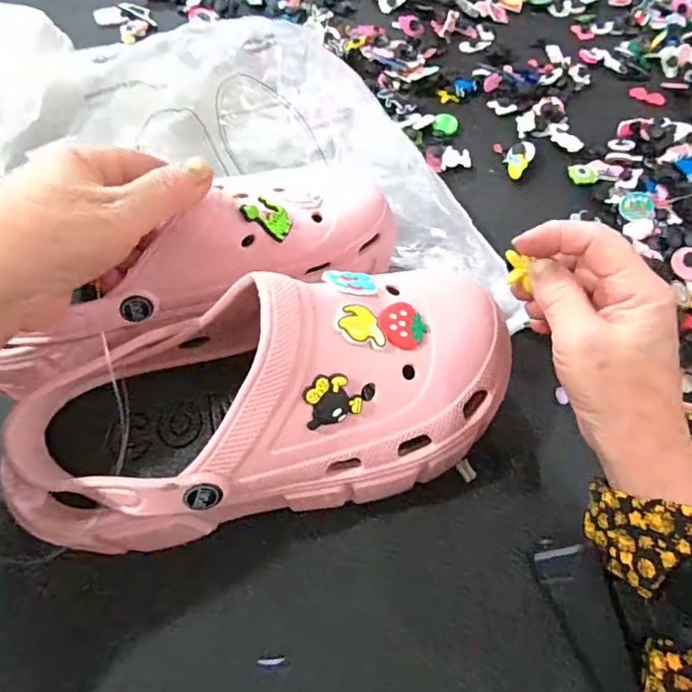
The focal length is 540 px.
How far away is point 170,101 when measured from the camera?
0.445 metres

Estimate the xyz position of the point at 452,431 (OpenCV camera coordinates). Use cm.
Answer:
(5.7, 4.4, 28.0)

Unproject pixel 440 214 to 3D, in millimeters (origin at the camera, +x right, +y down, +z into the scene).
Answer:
(75, -103, 409)

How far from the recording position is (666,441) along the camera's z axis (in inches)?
9.00

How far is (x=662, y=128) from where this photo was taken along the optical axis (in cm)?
45.0

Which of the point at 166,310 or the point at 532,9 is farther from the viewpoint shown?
the point at 532,9

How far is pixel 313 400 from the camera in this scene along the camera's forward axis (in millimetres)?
253

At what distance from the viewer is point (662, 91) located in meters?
0.507

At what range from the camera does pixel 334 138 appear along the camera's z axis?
45.5 centimetres

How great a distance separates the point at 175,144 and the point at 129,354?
229mm

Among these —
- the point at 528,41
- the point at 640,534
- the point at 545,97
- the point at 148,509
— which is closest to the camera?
the point at 640,534

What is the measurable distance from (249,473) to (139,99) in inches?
13.44

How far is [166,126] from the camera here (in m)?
0.432

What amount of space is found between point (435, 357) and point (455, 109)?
0.329 m

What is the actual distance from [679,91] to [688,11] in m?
0.176

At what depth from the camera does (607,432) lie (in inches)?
9.26

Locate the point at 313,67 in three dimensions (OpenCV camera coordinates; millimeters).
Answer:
(-27, -241, 455)

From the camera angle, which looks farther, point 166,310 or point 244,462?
point 166,310

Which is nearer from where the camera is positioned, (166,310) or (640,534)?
(640,534)

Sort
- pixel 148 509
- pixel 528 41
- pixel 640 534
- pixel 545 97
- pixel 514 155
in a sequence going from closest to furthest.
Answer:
1. pixel 640 534
2. pixel 148 509
3. pixel 514 155
4. pixel 545 97
5. pixel 528 41

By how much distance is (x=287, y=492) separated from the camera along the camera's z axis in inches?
10.77

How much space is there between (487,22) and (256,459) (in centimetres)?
56.6

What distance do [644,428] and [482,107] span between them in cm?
38.3
